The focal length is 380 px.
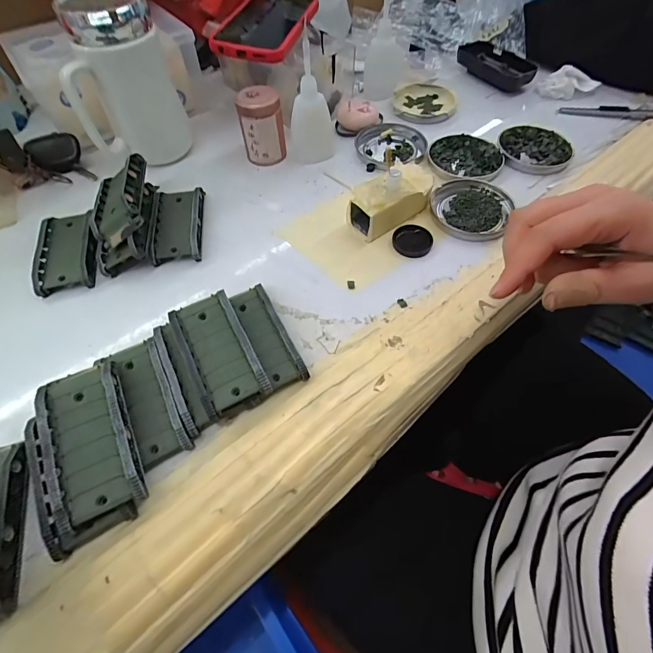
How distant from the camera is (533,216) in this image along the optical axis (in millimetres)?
222

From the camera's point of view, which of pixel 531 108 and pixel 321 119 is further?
pixel 531 108

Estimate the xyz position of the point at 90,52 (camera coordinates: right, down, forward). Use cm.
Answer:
(-20.5, -23.8, 32.6)

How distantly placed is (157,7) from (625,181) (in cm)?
56.7

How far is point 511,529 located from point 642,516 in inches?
7.49

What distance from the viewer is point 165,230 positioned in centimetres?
34.6

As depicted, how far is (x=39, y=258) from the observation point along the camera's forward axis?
1.079 feet

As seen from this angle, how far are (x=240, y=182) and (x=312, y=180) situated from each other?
3.08 inches

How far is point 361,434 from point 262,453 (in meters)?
0.07

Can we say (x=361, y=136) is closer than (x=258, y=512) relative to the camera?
No

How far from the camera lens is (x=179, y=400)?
250mm

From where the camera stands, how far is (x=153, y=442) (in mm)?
242

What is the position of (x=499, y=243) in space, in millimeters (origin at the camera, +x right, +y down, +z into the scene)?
(159, -75, 338)

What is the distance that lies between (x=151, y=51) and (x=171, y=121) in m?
0.07

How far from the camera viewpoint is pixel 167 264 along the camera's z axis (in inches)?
13.22

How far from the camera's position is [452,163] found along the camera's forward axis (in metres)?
0.40

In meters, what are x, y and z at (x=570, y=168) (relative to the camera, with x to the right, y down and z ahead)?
(0.260, -0.169, 0.390)

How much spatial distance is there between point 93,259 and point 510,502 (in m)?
0.43

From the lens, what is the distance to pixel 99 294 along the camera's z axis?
334mm

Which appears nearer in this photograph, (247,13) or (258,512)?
(258,512)

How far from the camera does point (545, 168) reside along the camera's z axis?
1.282 feet

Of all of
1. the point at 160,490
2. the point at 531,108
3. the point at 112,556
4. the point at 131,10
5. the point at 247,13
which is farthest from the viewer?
the point at 247,13

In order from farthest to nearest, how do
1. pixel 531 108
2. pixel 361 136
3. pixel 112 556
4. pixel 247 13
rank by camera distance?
pixel 247 13 > pixel 531 108 > pixel 361 136 > pixel 112 556
